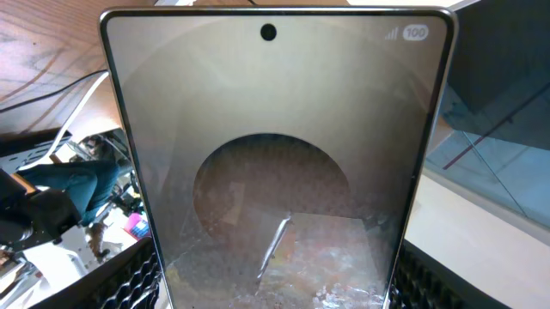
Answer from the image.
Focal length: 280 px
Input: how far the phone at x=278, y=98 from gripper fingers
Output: Approximately 54 millimetres
